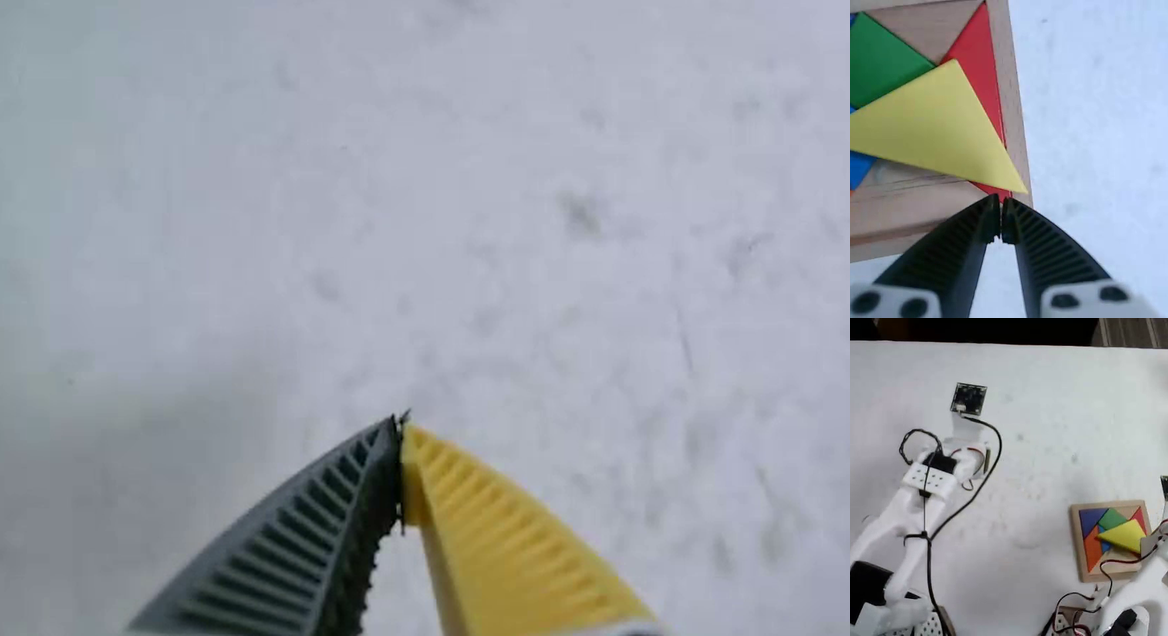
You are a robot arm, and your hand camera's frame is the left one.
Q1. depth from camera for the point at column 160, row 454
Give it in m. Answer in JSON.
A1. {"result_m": 0.185}

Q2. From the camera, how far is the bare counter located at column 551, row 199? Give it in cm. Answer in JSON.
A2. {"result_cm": 20.7}

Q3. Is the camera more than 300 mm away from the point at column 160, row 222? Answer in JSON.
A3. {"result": false}

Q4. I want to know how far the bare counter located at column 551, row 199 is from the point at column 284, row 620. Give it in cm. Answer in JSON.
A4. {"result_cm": 16.0}

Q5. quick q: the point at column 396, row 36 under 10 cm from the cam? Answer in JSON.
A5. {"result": false}

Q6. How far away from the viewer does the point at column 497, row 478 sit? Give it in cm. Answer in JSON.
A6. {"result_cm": 11.1}

